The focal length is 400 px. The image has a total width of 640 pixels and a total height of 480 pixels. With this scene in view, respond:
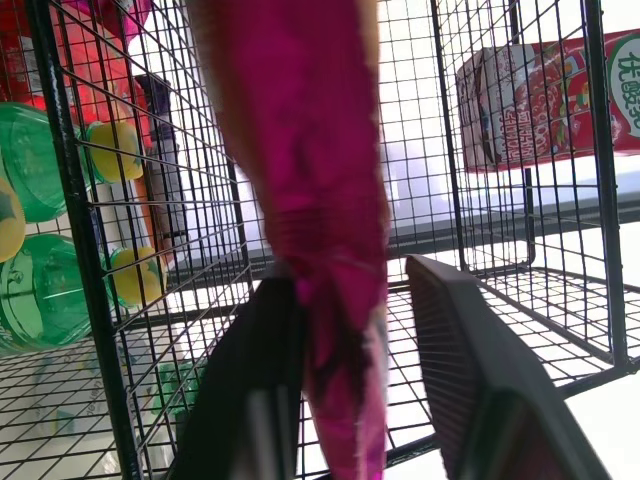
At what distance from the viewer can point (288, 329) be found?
2.74 inches

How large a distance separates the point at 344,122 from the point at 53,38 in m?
0.076

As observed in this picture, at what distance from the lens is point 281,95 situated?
2.89 inches

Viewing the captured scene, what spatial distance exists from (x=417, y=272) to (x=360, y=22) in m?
0.050

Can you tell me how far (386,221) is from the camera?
0.244 ft

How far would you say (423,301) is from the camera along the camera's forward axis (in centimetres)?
8.3

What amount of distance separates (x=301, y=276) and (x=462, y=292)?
31mm

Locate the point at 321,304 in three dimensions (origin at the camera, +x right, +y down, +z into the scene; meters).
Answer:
(0.001, 0.013, 0.077)

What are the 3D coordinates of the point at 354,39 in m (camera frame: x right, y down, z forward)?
(0.006, -0.034, 0.067)

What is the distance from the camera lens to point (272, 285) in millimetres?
80

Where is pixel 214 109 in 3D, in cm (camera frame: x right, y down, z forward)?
(-2.2, -2.7, 8.3)

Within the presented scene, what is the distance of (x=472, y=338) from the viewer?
65mm

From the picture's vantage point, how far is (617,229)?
151mm

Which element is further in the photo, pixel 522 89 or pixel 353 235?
pixel 522 89

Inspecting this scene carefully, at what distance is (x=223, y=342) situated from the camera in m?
0.070

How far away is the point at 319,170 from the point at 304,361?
3.7cm

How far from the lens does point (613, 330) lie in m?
0.156

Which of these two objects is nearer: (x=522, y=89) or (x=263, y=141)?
(x=263, y=141)

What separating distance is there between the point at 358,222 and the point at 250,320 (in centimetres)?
2.7

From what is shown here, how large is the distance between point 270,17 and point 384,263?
0.162 feet
